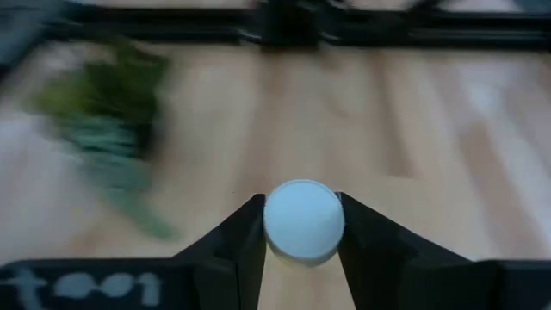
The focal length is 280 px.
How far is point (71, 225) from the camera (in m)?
0.240
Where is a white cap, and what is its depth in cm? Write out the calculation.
Location: (303, 218)
Edges: (264, 206), (342, 234)
Size in pixels = √((342 - 264)² + (234 - 206)²) = 83 px
Physical size ≈ 2.7 cm
Depth = focal length × physical size / size in pixels = 280 × 2.7 / 83 = 9.1 cm
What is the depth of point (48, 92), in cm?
23.1
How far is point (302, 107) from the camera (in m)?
0.325
